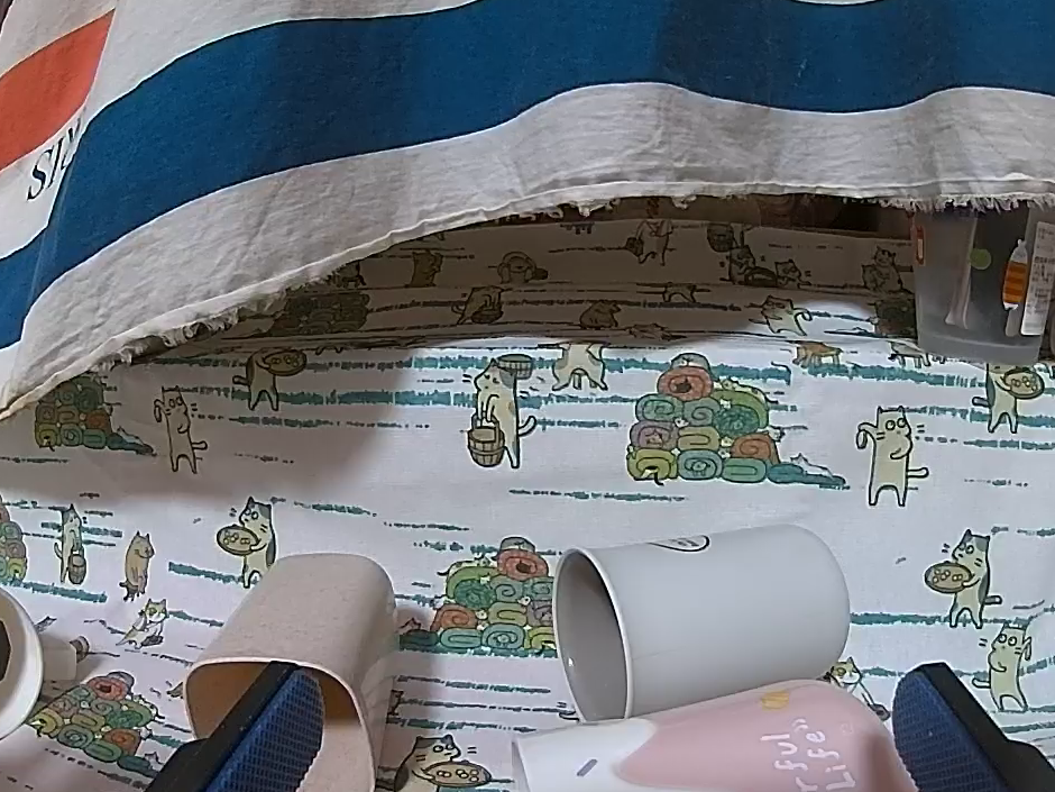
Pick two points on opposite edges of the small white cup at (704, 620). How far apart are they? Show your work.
True size ≈ 13.0 cm
Edges: (557, 638), (849, 603)
Size in pixels = √((849 − 557)² + (638 − 603)²) = 294 px
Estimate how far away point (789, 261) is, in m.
0.452
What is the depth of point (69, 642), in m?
0.297
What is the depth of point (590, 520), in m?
0.338
